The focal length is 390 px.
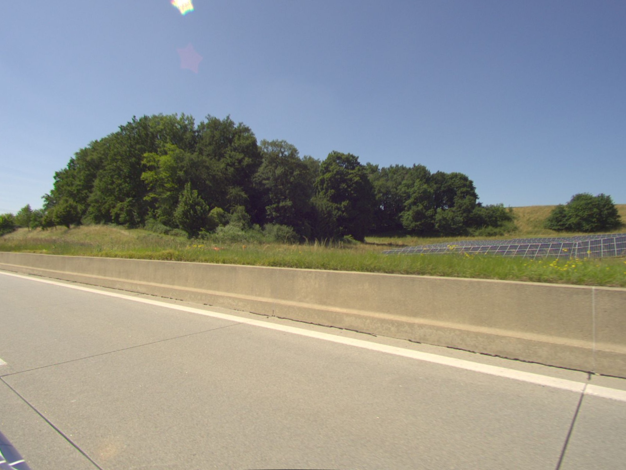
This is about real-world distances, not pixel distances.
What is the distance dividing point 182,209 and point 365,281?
73.9 meters

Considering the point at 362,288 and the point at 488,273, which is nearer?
the point at 488,273

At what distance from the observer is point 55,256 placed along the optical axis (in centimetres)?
1551

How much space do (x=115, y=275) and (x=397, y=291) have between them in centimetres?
948

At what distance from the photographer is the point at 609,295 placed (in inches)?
176

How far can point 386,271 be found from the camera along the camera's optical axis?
6414 mm

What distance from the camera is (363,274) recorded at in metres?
6.39

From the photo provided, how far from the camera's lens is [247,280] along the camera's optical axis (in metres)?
8.11

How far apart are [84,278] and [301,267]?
31.9ft

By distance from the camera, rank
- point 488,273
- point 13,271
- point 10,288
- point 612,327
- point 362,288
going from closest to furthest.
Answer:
point 612,327
point 488,273
point 362,288
point 10,288
point 13,271

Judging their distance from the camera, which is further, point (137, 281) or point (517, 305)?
point (137, 281)

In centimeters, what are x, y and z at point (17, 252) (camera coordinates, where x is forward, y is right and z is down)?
(1959, -1535, 88)

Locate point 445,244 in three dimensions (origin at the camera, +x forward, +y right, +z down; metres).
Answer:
(7.37, 2.45, 0.16)

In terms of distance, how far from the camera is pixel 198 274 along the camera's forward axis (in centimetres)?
921

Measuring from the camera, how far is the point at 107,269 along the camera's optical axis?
40.4 ft

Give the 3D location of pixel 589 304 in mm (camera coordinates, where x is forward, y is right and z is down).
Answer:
(4530, 3094, 749)

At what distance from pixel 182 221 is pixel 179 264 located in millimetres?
69450

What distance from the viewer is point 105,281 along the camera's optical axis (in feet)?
40.2

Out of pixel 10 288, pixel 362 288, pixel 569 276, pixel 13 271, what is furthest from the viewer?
pixel 13 271

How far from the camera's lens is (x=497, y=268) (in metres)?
5.61

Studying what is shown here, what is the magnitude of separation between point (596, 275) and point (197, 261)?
7.86 metres

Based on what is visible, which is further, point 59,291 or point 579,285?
point 59,291

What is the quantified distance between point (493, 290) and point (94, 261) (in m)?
12.5
